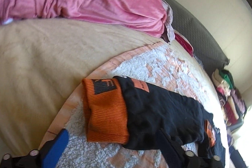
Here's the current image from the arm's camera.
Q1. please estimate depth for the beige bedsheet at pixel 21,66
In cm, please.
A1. Approximately 11.5 centimeters.

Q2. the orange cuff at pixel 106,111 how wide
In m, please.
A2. Approximately 0.051 meters.

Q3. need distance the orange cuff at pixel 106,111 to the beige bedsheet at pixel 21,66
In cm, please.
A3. 13.7 centimeters

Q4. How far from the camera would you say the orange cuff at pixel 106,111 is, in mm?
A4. The camera is 119 millimeters from the orange cuff at pixel 106,111.

